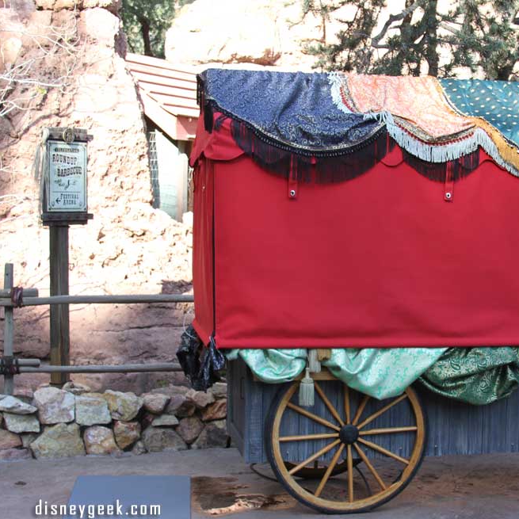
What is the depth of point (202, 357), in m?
5.059
